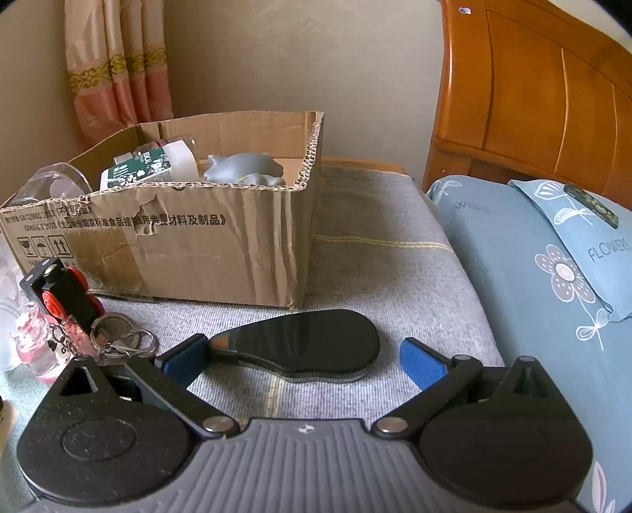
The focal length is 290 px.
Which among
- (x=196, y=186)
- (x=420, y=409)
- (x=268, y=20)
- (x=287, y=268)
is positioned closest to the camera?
(x=420, y=409)

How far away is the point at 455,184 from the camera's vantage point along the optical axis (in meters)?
0.58

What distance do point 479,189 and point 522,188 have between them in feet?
0.41

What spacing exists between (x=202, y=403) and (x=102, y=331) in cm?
12.3

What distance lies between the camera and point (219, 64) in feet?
2.22

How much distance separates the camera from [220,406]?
12.5 cm

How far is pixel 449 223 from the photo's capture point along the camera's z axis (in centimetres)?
52.4

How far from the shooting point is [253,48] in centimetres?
64.2

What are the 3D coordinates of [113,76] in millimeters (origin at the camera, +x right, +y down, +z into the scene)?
(-407, -414, 424)

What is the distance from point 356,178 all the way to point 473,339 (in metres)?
0.23

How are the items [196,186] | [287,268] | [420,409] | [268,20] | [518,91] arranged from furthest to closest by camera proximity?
[268,20], [518,91], [287,268], [196,186], [420,409]

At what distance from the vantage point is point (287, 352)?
0.14 meters

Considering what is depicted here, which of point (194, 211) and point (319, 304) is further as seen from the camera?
point (319, 304)

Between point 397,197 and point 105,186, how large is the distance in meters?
0.28

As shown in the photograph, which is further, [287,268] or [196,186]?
[287,268]

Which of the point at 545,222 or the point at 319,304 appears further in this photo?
the point at 545,222

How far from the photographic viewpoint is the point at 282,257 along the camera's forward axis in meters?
0.14

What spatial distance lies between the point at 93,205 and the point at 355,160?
1.092 ft

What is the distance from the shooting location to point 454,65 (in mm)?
473

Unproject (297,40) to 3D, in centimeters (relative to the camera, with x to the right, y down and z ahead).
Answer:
(-2.2, -62.4, 61.9)

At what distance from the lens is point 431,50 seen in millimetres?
579

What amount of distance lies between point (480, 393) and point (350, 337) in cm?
7.8

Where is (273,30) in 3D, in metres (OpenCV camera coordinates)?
(-0.087, -0.657, 0.604)
